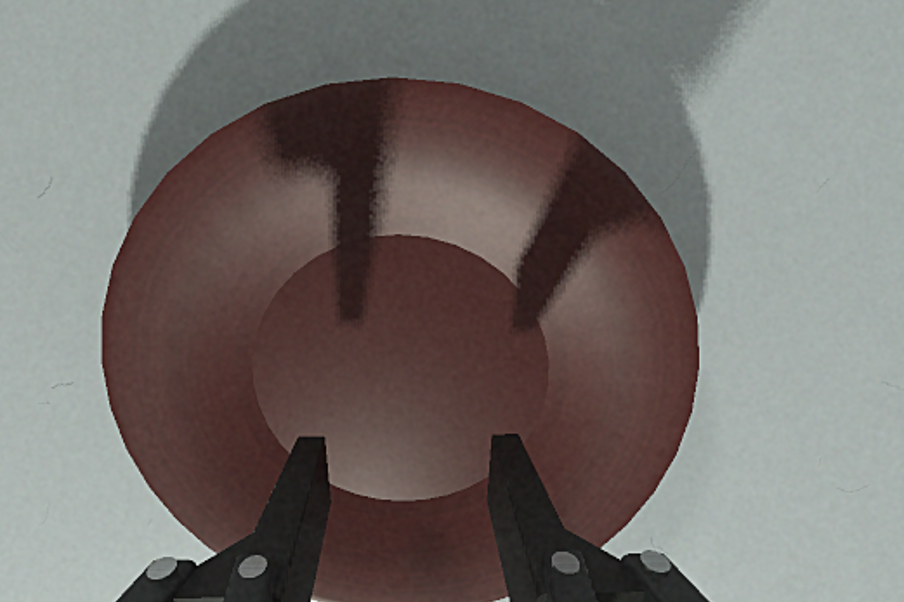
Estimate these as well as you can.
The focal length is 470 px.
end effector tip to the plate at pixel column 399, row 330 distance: 4.1 cm.
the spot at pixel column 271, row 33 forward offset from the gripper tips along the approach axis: 3.6 cm.
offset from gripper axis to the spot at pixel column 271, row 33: Left 3.3 cm, then up 10.3 cm.
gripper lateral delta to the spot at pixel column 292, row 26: Left 2.8 cm.
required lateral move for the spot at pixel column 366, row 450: Left.
